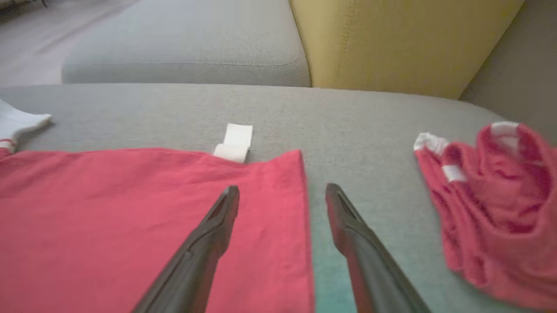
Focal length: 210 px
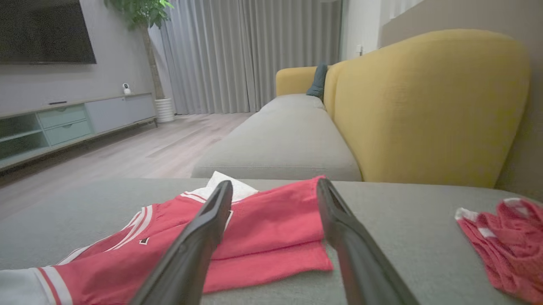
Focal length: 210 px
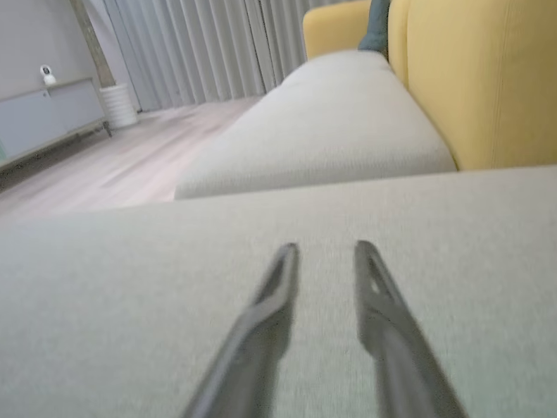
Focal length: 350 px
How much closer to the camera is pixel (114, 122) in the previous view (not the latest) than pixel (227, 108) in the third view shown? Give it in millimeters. 1126 millimeters
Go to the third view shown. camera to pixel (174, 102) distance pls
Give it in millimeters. 4113 millimeters
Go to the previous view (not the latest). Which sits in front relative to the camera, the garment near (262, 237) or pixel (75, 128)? the garment near (262, 237)
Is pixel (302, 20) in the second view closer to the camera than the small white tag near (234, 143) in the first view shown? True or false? false
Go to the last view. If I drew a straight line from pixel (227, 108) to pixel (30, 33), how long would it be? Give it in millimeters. 1566 millimeters
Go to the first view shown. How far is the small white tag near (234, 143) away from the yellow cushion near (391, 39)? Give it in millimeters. 336 millimeters
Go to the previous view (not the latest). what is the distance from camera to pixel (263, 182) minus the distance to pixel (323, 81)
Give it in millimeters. -1755 millimeters
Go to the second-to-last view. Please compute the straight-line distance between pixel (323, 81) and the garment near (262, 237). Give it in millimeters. 2269 millimeters
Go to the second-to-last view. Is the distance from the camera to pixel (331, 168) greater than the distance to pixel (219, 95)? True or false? false
